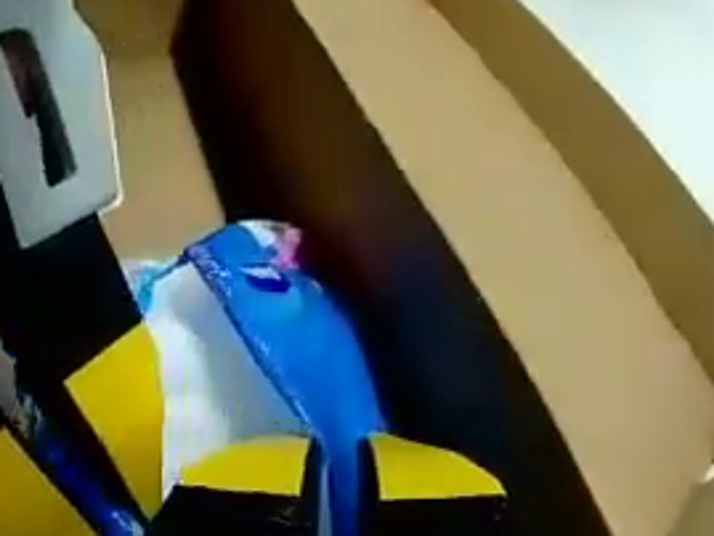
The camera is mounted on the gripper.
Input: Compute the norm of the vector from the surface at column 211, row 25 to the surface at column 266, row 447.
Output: ~7.9 inches
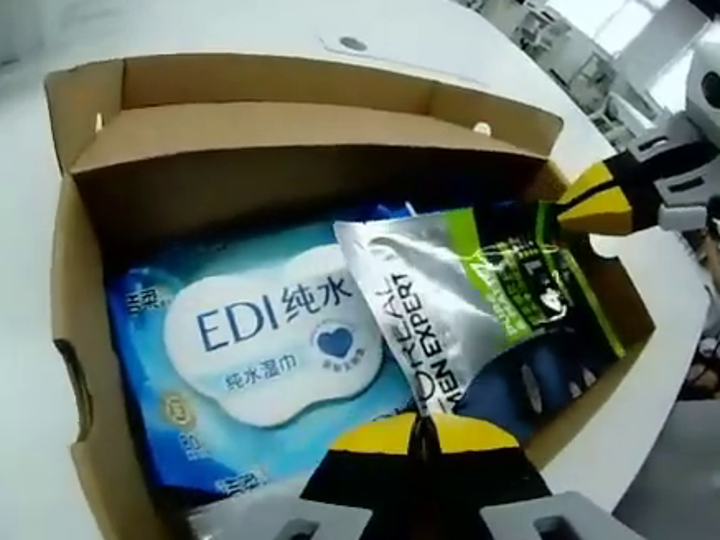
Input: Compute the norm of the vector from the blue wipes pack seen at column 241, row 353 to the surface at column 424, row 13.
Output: ~31.5 inches
